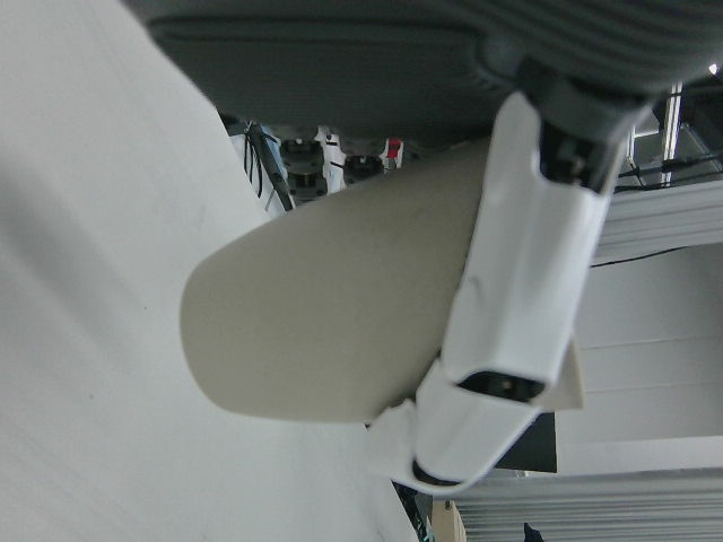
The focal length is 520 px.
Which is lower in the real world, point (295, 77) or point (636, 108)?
Point (295, 77)
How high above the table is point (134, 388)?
0 millimeters
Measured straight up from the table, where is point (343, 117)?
238 millimeters
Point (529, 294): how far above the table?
266 millimeters
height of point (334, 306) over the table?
226 millimeters
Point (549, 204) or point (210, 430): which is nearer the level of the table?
Point (210, 430)
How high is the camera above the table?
262 millimeters
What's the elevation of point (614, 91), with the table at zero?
279 millimeters
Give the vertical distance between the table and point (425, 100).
254 millimeters
